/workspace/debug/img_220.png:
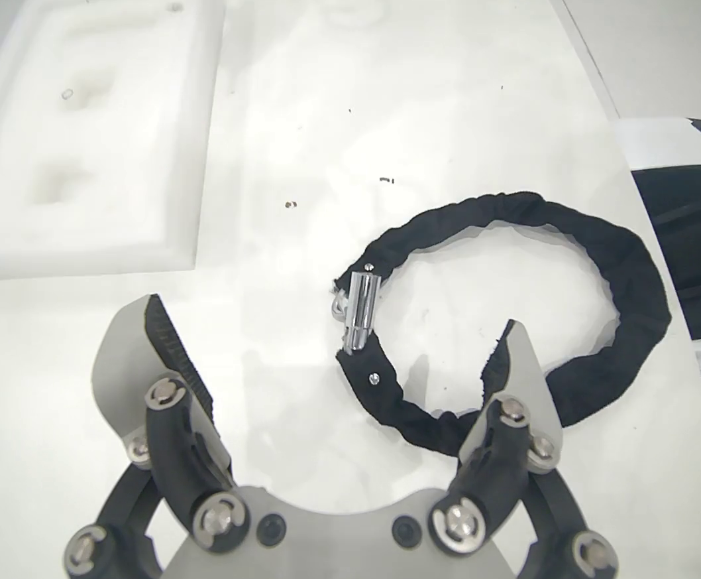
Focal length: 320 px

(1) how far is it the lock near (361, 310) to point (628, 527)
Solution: ~0.222 m
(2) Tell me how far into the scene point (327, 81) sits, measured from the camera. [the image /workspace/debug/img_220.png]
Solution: ~0.296 m
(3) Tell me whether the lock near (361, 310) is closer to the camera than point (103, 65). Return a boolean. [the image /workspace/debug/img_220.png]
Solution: true
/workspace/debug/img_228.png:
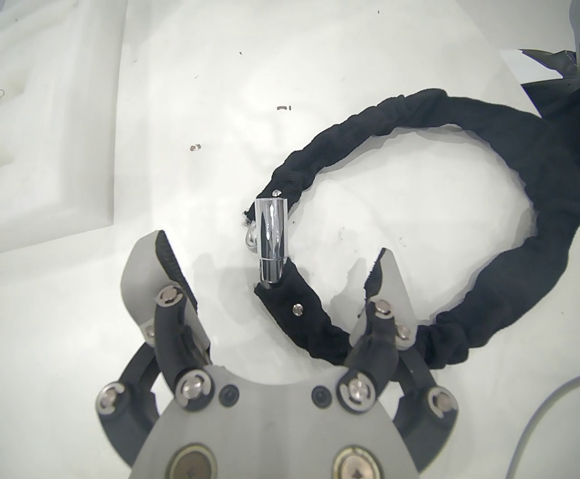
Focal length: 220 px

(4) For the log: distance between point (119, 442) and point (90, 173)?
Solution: ~0.179 m
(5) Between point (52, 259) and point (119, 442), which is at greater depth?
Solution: point (52, 259)
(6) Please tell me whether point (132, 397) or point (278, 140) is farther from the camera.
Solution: point (278, 140)
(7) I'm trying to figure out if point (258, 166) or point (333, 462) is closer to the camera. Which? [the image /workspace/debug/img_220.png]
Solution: point (333, 462)
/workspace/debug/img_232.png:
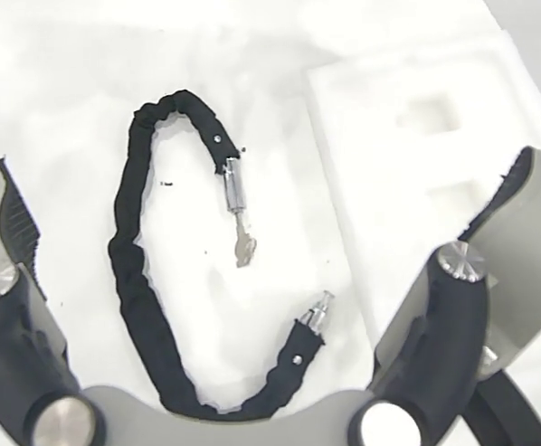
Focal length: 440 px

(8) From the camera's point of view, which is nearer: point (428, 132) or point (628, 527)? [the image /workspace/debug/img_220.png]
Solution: point (628, 527)
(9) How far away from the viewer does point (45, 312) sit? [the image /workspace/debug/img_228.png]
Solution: ~0.156 m
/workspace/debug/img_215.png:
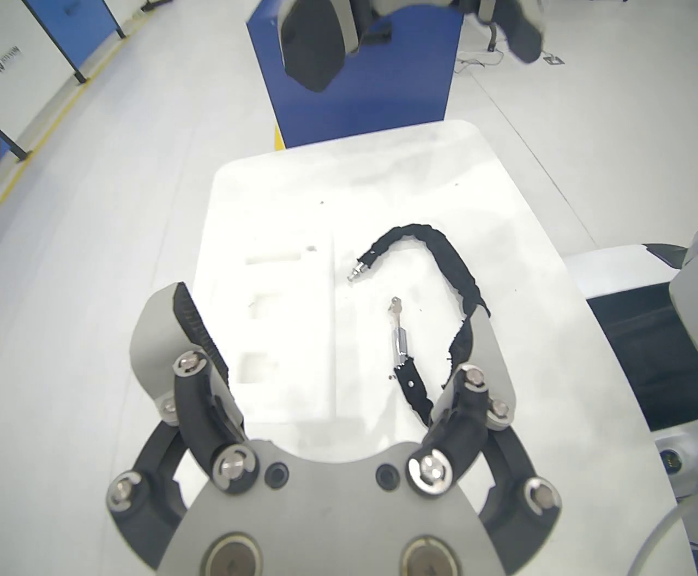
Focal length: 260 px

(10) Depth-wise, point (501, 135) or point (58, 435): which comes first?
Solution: point (58, 435)
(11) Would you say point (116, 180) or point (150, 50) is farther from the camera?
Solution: point (150, 50)
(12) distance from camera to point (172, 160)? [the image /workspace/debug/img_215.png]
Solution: ~1.695 m
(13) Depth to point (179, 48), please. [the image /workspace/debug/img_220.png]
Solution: ~0.271 m
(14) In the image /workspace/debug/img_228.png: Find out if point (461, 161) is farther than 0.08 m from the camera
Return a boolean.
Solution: true
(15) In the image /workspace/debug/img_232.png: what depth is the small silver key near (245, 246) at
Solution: ~0.415 m
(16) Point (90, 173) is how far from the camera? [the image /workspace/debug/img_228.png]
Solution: ~0.158 m
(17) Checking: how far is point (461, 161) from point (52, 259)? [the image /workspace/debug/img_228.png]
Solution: ~0.326 m
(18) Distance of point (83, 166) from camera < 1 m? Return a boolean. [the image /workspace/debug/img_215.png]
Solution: false
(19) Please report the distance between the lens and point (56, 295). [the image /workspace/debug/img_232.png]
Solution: ~0.410 m
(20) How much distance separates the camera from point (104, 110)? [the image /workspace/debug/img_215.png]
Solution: ~2.274 m
